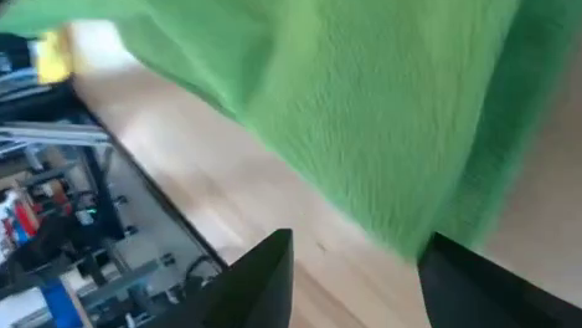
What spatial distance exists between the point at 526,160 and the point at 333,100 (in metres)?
0.06

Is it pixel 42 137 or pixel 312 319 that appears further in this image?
pixel 42 137

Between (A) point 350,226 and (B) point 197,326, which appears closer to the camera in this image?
(B) point 197,326

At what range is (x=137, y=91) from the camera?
36.0 cm

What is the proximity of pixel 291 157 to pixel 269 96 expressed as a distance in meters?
0.02

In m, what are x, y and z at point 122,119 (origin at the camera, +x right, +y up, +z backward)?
(-0.178, 0.046, -0.441)

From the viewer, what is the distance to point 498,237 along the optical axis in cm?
11.9

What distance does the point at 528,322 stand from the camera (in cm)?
5.6

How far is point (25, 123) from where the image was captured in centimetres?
54.9

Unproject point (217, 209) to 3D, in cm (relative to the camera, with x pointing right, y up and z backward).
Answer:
(-5.7, -3.6, -31.8)

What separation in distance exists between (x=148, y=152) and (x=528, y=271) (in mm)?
367

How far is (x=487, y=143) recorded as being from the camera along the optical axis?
10.6 cm

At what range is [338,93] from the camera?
0.12 metres

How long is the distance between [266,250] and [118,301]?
13.760 ft

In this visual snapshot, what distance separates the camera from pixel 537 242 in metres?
0.11

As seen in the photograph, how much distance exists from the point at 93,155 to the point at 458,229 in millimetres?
638

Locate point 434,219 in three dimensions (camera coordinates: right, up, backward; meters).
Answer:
(0.037, -0.014, -0.101)

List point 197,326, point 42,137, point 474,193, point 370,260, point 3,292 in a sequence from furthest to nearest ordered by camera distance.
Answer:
point 3,292 > point 42,137 > point 370,260 > point 474,193 > point 197,326

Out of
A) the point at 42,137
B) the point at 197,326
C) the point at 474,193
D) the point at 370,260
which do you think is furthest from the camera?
the point at 42,137

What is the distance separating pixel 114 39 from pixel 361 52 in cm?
30.1

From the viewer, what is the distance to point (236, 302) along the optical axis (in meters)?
0.06

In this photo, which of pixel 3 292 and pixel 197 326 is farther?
pixel 3 292

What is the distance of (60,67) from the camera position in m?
0.53
